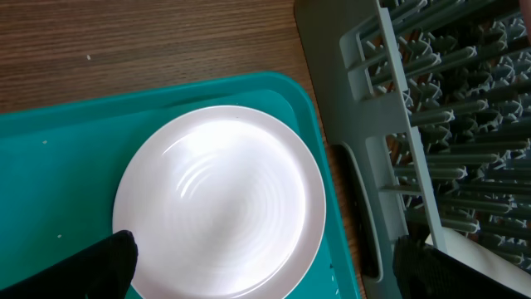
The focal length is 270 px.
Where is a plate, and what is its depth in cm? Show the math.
Pixel: (220, 204)
Opposite edges: (114, 202), (324, 202)
Size in the image = 324 - 114 = 210 px
Real size ~ 18.4 cm
Distance from the camera = focal length * real size / size in the image = 270 * 18.4 / 210 = 23.7 cm
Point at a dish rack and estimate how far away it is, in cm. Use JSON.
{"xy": [419, 62], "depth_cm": 24.4}
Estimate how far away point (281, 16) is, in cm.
28.9
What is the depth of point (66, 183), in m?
0.208
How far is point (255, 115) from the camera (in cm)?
25.3
